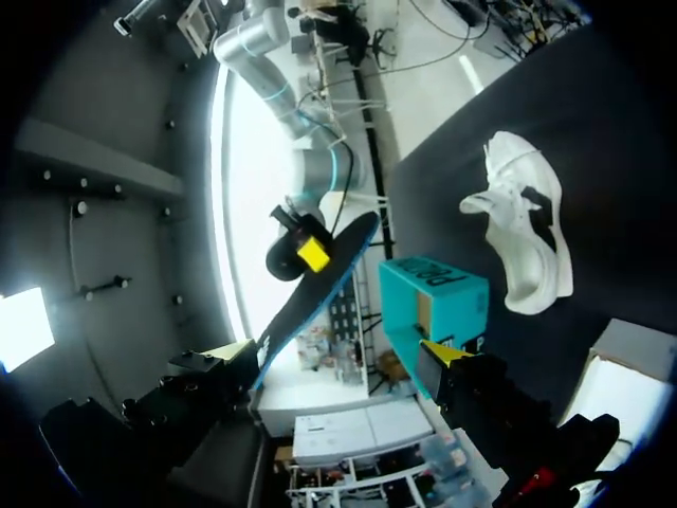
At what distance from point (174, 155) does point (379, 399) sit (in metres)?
4.97

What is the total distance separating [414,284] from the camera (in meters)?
0.49

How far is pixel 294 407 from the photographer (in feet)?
9.53

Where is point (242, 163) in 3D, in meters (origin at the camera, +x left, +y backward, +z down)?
(1.509, -3.008, -1.508)

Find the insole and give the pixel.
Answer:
(316,278)

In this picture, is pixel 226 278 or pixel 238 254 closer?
pixel 226 278

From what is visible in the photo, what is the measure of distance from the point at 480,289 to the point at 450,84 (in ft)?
5.70

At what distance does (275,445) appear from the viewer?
9.334 ft

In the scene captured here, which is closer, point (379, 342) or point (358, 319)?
point (358, 319)

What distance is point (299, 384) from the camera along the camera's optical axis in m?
3.53

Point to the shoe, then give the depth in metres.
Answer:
[525,248], 0.231 metres

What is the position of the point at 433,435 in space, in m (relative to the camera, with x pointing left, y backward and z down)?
(-1.220, -2.062, 2.290)

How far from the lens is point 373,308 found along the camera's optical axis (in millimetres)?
3454

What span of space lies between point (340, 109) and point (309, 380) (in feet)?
14.98

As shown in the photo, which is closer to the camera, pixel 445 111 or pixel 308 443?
pixel 445 111

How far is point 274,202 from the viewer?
3.11 metres

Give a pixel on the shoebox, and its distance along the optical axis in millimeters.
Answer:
(435, 302), 398 millimeters

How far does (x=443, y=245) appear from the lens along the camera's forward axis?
1.967ft

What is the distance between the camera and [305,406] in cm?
292.8

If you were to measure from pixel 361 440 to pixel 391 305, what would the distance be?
8.494ft
